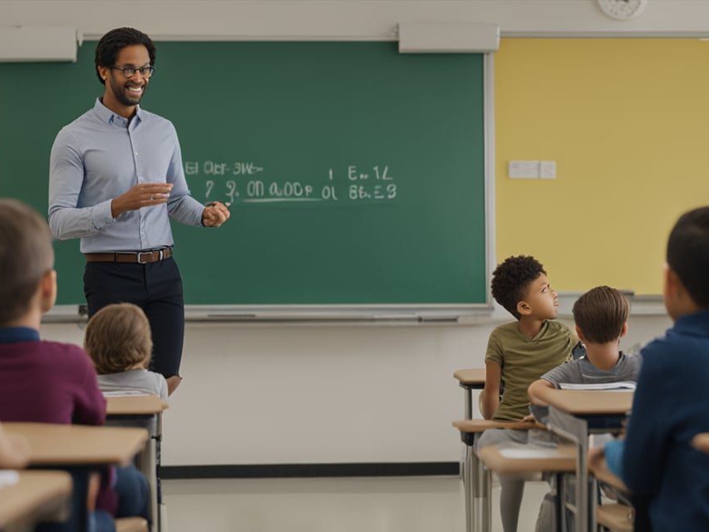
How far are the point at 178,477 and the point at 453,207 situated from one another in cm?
193

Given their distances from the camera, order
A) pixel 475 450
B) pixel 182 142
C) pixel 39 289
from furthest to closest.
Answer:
pixel 182 142 → pixel 475 450 → pixel 39 289

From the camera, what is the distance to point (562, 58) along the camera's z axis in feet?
17.3

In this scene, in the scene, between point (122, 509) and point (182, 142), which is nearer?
point (122, 509)

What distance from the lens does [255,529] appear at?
4.29 metres

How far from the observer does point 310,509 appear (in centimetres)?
463

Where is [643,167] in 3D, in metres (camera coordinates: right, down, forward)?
(1.44, -0.49, 5.28)

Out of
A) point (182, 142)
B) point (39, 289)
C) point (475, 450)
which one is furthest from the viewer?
point (182, 142)

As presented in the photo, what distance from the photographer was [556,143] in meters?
5.25

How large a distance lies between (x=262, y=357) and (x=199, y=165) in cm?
100

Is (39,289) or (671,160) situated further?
(671,160)

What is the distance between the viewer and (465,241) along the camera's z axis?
5.23 meters

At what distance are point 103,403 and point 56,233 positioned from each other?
1.32 metres

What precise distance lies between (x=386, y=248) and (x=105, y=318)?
2.36m

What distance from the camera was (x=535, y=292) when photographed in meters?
3.70

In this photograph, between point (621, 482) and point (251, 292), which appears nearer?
point (621, 482)

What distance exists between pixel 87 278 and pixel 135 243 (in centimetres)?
21

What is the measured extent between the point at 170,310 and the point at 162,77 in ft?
6.17

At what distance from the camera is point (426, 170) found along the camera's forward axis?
5.24 meters

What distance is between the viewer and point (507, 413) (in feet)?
11.6

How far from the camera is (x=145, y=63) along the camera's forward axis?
3.54 meters

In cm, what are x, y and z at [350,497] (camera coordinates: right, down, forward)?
(-2, 107, 488)

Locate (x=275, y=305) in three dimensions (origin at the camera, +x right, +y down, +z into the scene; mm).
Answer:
(-389, 195, 5214)
